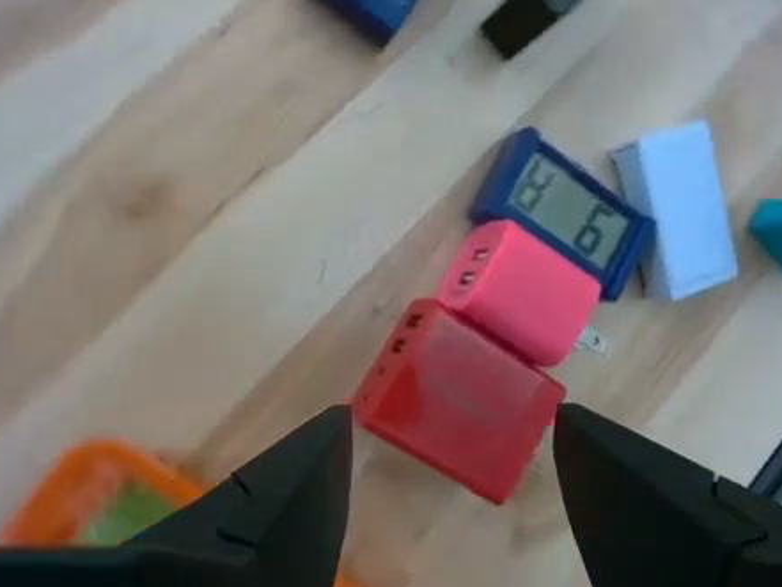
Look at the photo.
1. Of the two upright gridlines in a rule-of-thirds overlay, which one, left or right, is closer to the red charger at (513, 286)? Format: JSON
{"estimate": "right"}
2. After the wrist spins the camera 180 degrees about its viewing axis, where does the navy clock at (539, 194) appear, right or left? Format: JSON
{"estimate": "left"}
